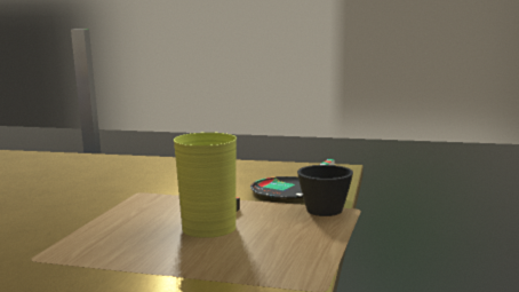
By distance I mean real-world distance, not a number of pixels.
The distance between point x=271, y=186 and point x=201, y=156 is 31.5 centimetres.
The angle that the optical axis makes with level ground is 13 deg.
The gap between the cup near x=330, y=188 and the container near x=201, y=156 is 11.5 centimetres.
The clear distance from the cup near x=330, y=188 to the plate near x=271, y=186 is 3.1 centimetres.
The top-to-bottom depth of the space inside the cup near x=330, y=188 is 6.3 centimetres.
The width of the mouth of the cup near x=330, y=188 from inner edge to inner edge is 8.6 centimetres.
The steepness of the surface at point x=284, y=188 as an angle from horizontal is 0 deg.
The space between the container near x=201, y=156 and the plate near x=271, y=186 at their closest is 12.2 centimetres.
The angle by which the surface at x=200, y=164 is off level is 88 deg.
